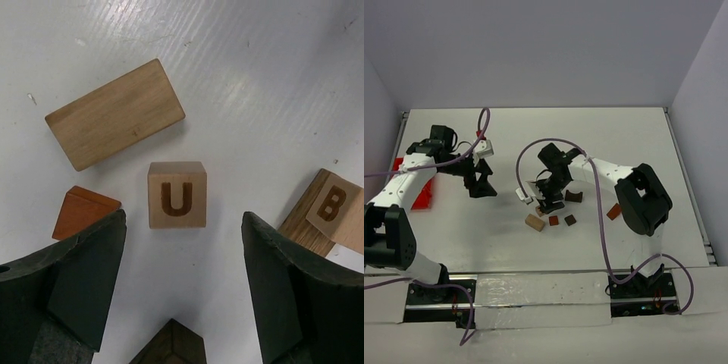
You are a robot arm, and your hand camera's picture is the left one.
The long tan block at pixel (115,114) left of the gripper?
yes

Estimate the straight-line distance from the gripper tips to the browner block at pixel (305,222). In mm, please.
76

Say the depth of the long tan block at pixel (115,114). In mm, please.
138

